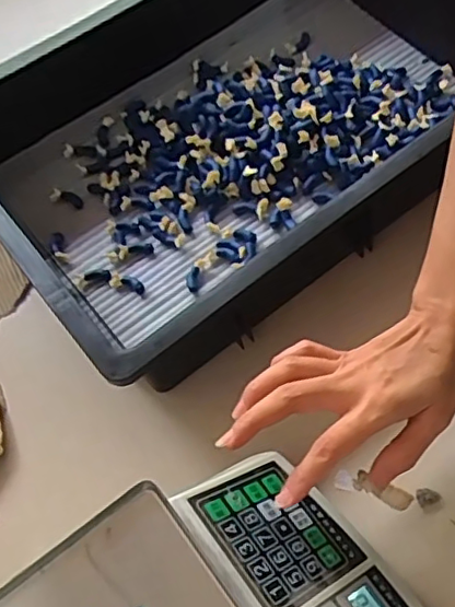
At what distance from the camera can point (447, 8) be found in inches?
24.97

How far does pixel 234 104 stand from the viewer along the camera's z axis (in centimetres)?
60.6

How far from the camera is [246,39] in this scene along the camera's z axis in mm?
683

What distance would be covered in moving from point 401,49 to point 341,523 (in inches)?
19.05

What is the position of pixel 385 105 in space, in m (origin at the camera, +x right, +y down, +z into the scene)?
(0.152, -0.183, 0.597)

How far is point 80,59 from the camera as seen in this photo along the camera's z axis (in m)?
0.620

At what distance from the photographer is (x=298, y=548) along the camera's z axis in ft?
1.232

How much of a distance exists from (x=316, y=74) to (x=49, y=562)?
18.88 inches

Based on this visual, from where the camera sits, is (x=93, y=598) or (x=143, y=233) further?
(x=143, y=233)

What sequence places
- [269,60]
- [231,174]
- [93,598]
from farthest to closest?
[269,60] > [231,174] > [93,598]

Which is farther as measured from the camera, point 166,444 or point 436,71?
point 436,71

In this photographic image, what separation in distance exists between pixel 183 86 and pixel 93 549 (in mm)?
484

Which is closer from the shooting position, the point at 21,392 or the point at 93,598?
the point at 93,598

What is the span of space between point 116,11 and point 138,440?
14.97 inches

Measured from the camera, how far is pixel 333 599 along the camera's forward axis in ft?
1.163

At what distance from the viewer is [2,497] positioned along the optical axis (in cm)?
50.0

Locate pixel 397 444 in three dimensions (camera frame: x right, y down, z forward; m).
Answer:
(0.104, 0.086, 0.366)

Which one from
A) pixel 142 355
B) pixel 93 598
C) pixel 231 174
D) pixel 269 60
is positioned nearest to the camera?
pixel 93 598

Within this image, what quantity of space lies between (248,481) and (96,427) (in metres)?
0.160

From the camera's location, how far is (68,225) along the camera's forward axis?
61.3cm

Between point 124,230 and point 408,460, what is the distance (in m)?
0.343

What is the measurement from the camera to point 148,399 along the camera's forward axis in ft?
1.684

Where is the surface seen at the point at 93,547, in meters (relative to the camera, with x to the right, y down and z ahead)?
(-0.071, 0.134, 0.350)
